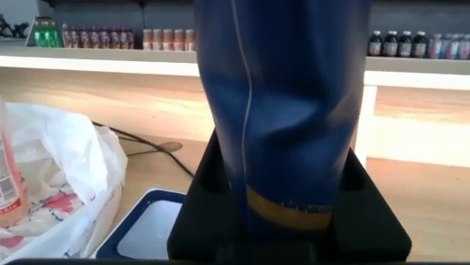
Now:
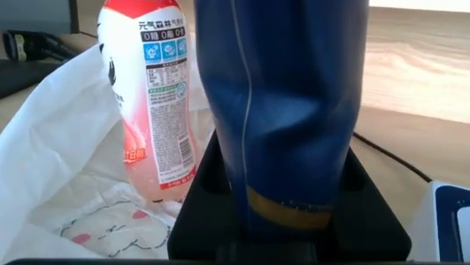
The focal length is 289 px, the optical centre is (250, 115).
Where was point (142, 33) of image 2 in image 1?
out of view
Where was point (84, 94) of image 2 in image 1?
out of view
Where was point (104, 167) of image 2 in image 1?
out of view
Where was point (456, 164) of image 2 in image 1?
hidden
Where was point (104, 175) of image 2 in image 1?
out of view
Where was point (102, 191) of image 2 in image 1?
out of view
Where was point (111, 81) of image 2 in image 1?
out of view
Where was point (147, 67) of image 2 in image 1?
out of view
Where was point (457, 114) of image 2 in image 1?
hidden
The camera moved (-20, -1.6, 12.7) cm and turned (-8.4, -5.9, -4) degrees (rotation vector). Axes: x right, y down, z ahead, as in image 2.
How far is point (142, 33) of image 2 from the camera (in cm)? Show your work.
In image 1: out of view, so can't triangulate
Depth by eye ≈ 18.6 cm
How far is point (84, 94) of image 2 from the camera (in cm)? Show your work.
In image 1: out of view, so can't triangulate
Depth by eye ≈ 27.2 cm
